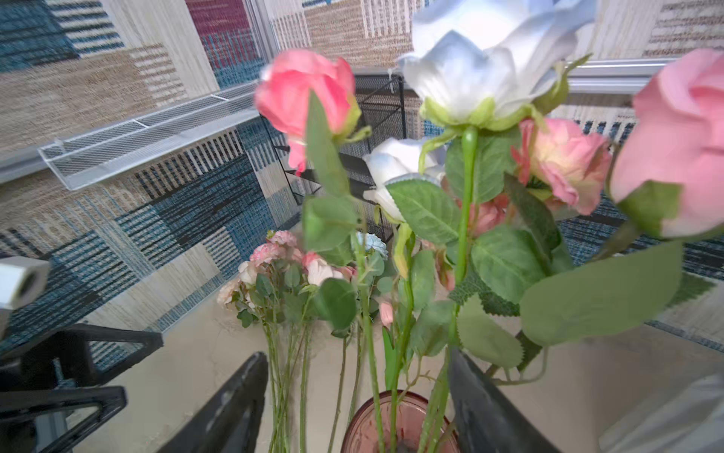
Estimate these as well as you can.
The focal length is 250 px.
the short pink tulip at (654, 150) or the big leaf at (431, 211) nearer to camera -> the short pink tulip
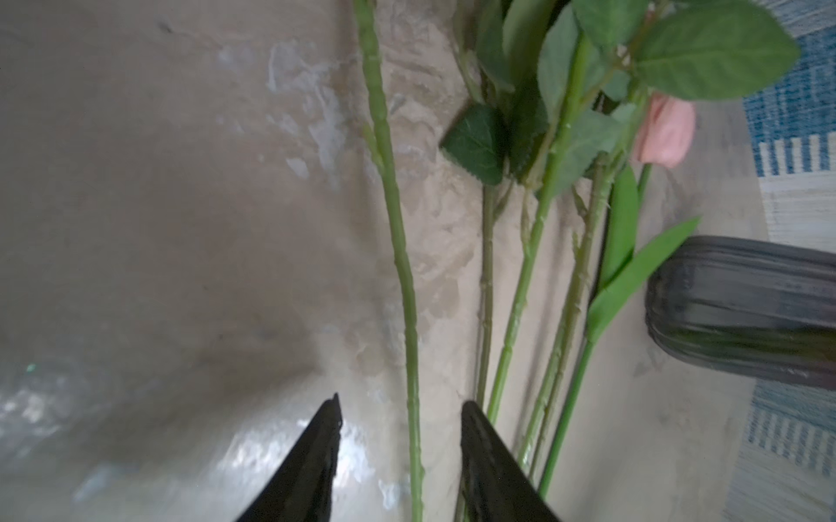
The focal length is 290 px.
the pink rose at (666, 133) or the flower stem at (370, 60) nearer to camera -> the flower stem
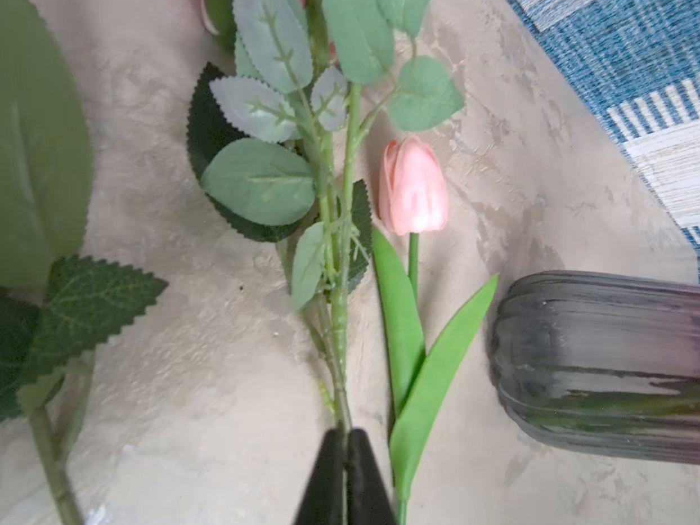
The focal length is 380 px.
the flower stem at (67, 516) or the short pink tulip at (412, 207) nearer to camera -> the flower stem
